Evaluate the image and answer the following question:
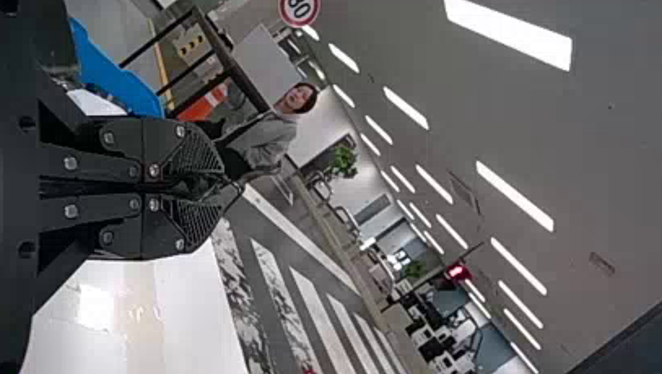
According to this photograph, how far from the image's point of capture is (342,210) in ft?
24.316

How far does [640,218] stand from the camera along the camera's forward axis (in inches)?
106.13

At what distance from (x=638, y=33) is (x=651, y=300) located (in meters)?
2.727

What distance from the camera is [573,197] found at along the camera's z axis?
3300 millimetres

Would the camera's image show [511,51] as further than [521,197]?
No

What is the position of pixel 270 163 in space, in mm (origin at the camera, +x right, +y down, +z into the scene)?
(-426, -167, 2508)

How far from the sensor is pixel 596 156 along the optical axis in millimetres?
2693

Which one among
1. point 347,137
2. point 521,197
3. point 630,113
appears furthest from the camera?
point 347,137

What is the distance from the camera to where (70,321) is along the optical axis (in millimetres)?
325

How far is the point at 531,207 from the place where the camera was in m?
4.151

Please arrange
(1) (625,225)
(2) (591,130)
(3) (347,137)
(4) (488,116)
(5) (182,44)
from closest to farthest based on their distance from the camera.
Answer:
(2) (591,130) < (1) (625,225) < (4) (488,116) < (5) (182,44) < (3) (347,137)

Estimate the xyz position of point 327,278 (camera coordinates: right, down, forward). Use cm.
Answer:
(-4.8, 135.6, 521.6)

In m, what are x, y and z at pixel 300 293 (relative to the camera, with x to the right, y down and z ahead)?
(-0.317, 1.095, 3.632)

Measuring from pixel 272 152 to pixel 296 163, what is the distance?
4.746 m

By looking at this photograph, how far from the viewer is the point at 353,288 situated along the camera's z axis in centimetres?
659.6

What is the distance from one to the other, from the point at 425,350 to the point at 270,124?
268.24 inches

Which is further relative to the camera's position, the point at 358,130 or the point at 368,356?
the point at 358,130

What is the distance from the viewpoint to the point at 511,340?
757.7 centimetres

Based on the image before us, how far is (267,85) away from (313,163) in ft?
17.339

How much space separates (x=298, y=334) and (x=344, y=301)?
2392 millimetres

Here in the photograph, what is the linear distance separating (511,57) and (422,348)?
21.064ft

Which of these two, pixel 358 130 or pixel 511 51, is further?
pixel 358 130

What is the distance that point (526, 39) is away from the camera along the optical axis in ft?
7.978
